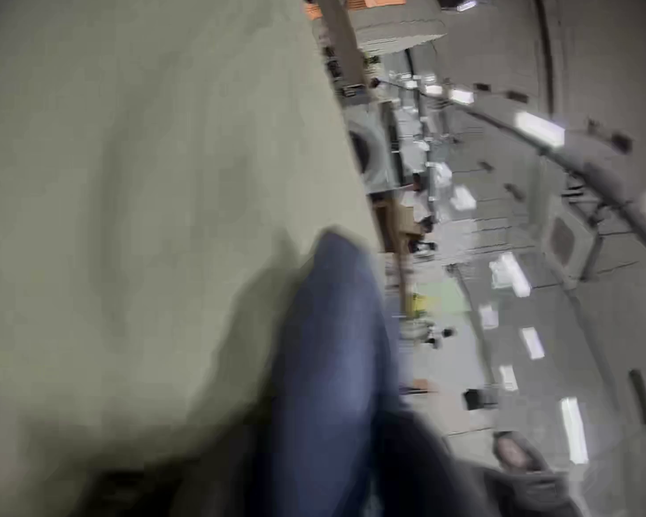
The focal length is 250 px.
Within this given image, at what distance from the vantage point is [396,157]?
1436mm

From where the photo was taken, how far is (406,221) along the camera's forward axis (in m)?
2.258

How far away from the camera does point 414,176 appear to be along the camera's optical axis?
8.434ft

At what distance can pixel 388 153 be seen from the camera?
4.661 feet

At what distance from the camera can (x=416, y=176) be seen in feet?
8.419

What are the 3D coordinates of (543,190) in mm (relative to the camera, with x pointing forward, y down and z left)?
(4697, -1914, -5562)

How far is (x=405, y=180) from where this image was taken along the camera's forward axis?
155.1 centimetres

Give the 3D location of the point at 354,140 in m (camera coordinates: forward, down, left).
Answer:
(1.418, -0.713, -0.184)

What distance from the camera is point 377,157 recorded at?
1.453m

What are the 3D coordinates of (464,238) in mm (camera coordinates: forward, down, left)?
(6456, -640, -4012)

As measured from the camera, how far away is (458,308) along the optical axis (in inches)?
191.13

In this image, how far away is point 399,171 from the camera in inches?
59.26

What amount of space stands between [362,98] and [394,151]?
370 mm
